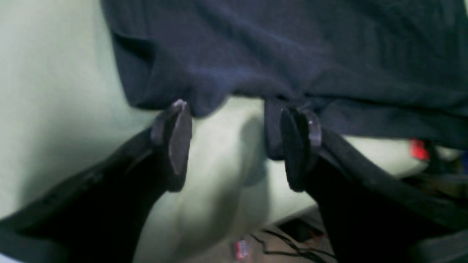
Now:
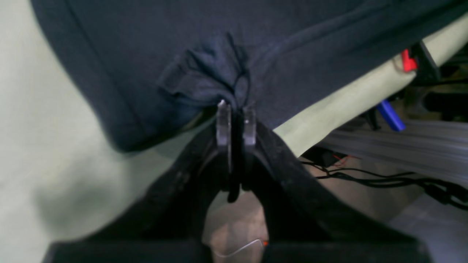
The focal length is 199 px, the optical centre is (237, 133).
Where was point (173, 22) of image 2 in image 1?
out of view
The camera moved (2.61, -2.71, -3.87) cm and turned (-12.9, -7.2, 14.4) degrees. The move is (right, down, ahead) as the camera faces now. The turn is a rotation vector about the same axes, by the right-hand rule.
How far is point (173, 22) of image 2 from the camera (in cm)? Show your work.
Match in image 1: out of view, so can't triangulate
Depth by eye: about 13.5 cm
